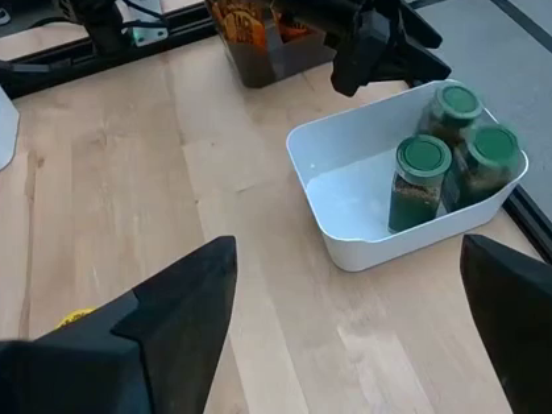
- Who's farther from the camera here, the white tray @ (340,148) or the lid @ (493,141)? Answer in JSON.
- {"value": "white tray"}
- What width must the gripper clear to close on the lid @ (493,141)? (in inches) Answer in JSON.
- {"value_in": 1.6}
- Is the breadth of the green-lidded jar @ (422,156) smaller than 1 inch? Answer in JSON.
- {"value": false}
- Depth of the green-lidded jar @ (422,156) from the viewer? (in inches) Answer in JSON.
- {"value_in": 13.8}
